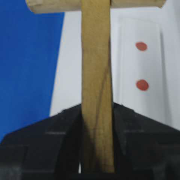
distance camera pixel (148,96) Approx. 30.0cm
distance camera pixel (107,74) Approx. 13.2cm
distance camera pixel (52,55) Approx. 33.3cm
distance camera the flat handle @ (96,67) Approx. 13.3cm
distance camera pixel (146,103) Approx. 29.6cm
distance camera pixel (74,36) Approx. 34.6cm
